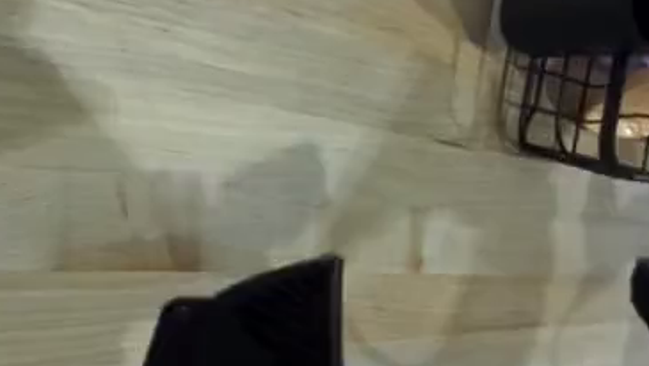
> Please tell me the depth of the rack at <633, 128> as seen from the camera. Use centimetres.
About 55.2 centimetres
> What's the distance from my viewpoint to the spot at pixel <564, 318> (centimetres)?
About 55.3 centimetres
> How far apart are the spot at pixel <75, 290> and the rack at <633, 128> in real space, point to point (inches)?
About 18.3 inches
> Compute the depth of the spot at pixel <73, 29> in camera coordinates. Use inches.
About 11.6 inches
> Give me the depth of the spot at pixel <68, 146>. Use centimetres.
About 29.8 centimetres
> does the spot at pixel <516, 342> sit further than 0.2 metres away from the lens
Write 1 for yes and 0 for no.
1
